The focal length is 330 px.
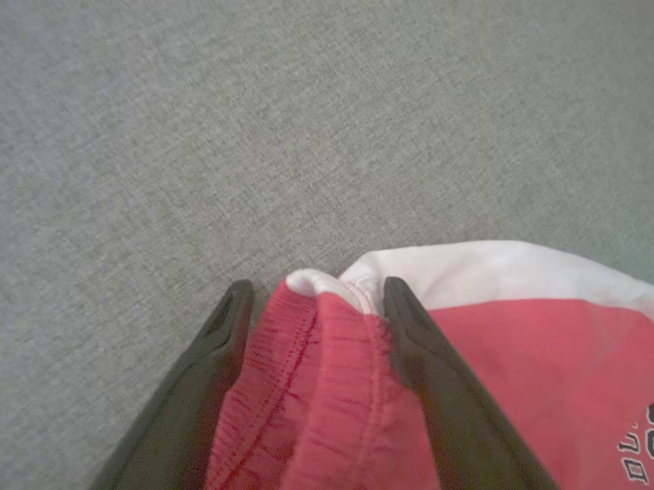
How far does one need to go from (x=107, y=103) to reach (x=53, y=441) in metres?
0.099

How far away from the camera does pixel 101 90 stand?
9.8 cm

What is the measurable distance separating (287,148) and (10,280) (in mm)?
89

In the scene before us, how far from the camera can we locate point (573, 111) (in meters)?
0.159

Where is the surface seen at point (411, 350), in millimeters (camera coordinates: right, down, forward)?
(20, 25, 78)

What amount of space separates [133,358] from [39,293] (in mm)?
31

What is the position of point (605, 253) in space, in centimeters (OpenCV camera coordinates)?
(13.8, 0.4, 16.4)

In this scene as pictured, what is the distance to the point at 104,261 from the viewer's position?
9.3 cm

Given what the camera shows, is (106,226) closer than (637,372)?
Yes

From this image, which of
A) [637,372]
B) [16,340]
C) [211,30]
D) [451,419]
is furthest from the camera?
[637,372]

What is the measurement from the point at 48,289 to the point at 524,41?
0.674 ft

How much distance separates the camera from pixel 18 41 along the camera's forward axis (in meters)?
0.093

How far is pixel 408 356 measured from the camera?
0.258ft

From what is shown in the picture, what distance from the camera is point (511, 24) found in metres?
0.150

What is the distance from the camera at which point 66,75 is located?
9.5 centimetres

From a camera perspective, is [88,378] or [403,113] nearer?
[88,378]

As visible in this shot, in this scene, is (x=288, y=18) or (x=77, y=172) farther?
(x=288, y=18)

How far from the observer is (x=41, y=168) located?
91 mm

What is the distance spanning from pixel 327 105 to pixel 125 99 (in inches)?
2.52

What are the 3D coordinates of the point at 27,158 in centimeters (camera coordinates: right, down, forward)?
(-8.5, -2.5, 9.0)

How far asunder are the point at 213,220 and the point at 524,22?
0.164m

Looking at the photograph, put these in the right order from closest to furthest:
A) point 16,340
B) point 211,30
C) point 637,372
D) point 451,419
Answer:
1. point 451,419
2. point 16,340
3. point 211,30
4. point 637,372

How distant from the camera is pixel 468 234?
0.440ft
